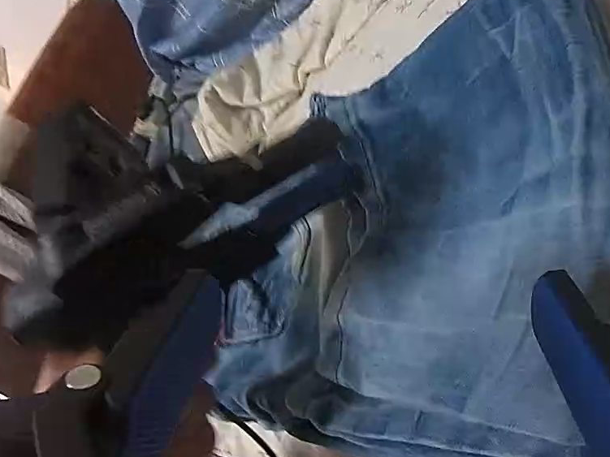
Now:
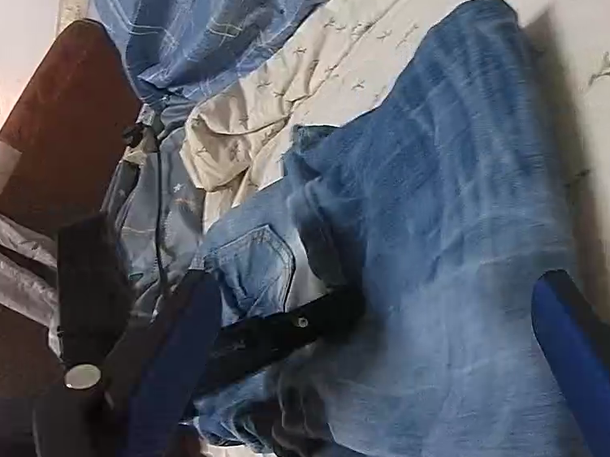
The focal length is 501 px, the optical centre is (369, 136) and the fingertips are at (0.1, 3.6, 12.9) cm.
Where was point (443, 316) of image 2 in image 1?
[484, 284]
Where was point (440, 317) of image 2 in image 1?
[481, 285]
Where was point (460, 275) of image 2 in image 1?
[507, 236]
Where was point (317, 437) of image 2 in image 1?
[336, 410]
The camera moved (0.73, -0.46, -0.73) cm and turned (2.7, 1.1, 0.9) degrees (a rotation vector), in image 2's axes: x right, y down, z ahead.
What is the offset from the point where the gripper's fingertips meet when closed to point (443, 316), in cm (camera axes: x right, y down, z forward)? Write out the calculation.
Same point in image 1: (484, 284)
Lens distortion: too large to triangulate
Estimated depth ≈ 18.0 cm
Right of the camera ≈ 2.8 cm
Down from the camera ≈ 6.9 cm
From the fingertips = (right, down, depth) − fingertips = (2.8, 6.9, 18.0) − (0.1, 3.6, 12.9) = (2.7, 3.3, 5.1) cm
Between the fingers? no
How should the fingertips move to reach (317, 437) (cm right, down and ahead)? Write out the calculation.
Same point in image 1: (336, 410)
Lens distortion: too large to triangulate
Estimated depth ≈ 20.8 cm
Right of the camera ≈ -2.5 cm
Down from the camera ≈ 14.4 cm
From the fingertips = (right, down, depth) − fingertips = (-2.5, 14.4, 20.8) − (0.1, 3.6, 12.9) = (-2.6, 10.8, 7.9) cm
Between the fingers? no
